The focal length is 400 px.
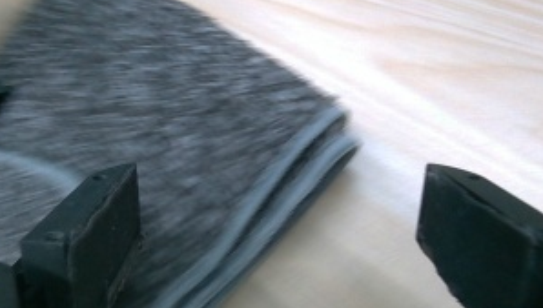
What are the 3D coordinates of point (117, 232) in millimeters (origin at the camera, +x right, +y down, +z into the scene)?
(-32, 16, 80)

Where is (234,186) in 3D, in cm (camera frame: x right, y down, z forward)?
(-1.2, 1.0, 12.2)

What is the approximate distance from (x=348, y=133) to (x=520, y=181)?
57 mm

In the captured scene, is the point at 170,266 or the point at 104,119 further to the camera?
the point at 104,119

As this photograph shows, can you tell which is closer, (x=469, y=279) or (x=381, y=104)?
(x=469, y=279)

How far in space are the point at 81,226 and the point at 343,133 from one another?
0.090 m

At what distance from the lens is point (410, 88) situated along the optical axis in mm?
155

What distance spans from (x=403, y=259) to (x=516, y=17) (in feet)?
0.365

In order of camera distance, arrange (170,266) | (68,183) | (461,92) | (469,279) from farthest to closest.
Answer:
(461,92) → (68,183) → (170,266) → (469,279)

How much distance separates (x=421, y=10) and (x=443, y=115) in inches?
2.10

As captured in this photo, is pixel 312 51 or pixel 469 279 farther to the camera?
pixel 312 51

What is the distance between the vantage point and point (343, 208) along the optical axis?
0.136 m

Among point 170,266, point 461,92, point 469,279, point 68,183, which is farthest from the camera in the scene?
point 461,92

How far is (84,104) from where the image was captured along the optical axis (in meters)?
0.153

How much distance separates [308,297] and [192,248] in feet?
0.137

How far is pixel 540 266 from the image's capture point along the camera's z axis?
0.214ft

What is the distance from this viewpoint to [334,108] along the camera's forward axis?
0.436 ft

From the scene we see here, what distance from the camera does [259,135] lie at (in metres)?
0.129

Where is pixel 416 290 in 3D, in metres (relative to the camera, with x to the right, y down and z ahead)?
(0.044, 0.041, 0.122)

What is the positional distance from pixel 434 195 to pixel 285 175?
42 mm

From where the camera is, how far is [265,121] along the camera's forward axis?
133mm

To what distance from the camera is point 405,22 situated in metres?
0.171

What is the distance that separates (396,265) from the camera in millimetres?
126
